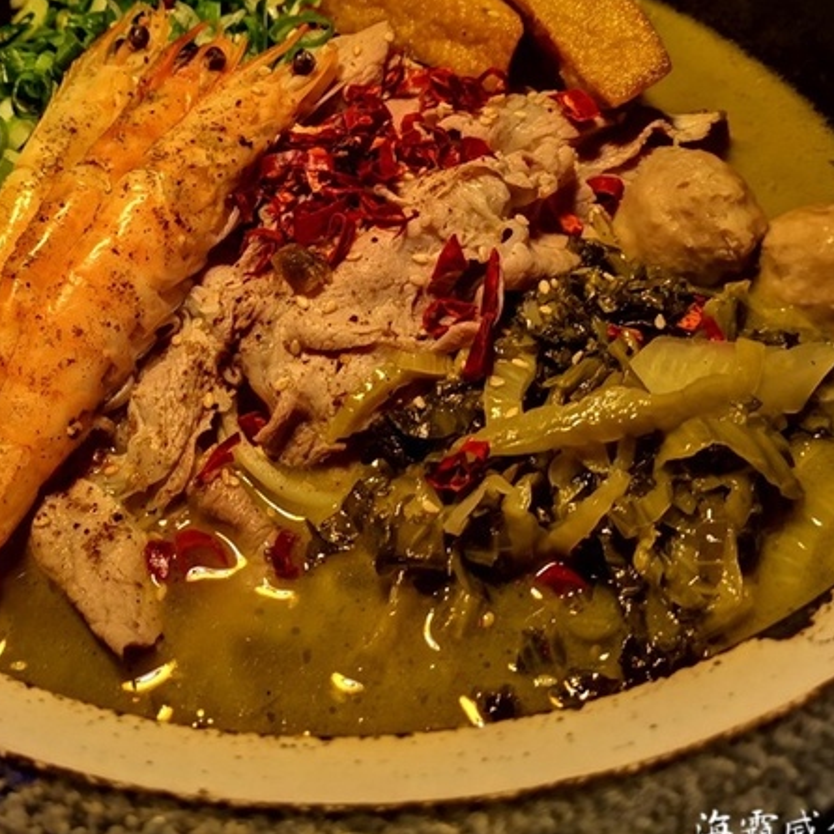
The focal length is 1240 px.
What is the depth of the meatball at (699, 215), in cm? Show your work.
Opposite edges: (612, 221), (767, 222)
Physical span ≈ 3.5 cm
Apparent span = √((767 − 612)² + (222 − 221)²) = 155 px
Distance from the camera = focal length × physical span ÷ apparent span = 1240 × 3.5 ÷ 155 = 28.0 cm
